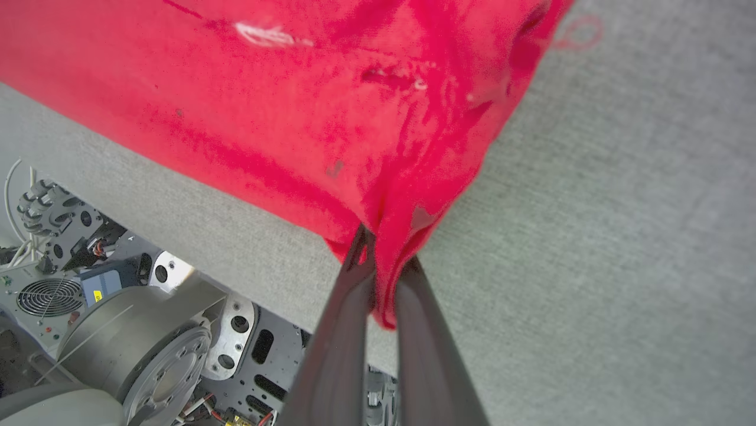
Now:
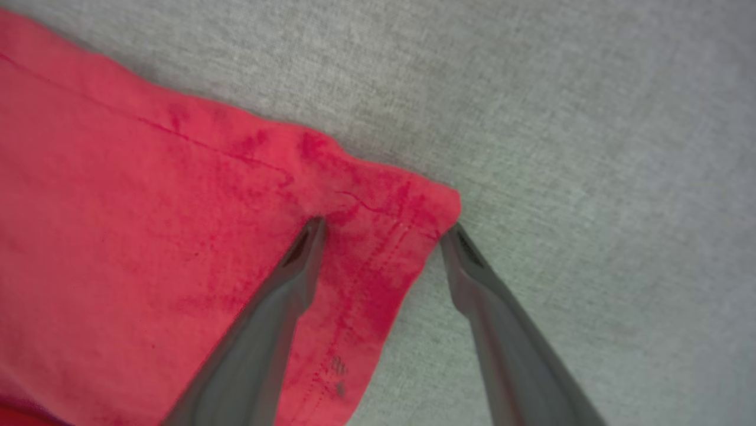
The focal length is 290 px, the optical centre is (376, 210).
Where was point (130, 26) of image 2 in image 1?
out of view
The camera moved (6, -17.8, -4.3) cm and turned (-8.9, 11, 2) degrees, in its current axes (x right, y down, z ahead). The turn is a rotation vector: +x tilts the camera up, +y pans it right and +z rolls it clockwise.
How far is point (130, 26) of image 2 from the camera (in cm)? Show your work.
In image 1: out of view, so can't triangulate
Depth by eye ~ 7.5 cm
